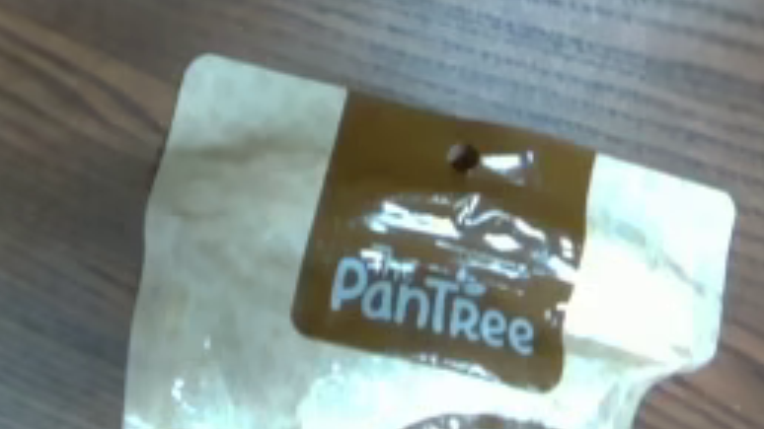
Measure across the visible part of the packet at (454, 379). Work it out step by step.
Physical size ≈ 13.6 cm
Opposite edges: (132, 334), (634, 405)
Size in the image = √((634 − 132)² + (405 − 334)²) = 507 px
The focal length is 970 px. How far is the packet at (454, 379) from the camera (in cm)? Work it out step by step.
Distance = focal length × physical size / size in the image = 970 × 13.6 / 507 = 26.0 cm
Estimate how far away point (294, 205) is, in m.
0.257
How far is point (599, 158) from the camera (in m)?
0.263
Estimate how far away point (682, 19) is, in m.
0.262
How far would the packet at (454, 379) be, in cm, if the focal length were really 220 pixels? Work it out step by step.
Distance = focal length × physical size / size in the image = 220 × 13.6 / 507 = 5.9 cm
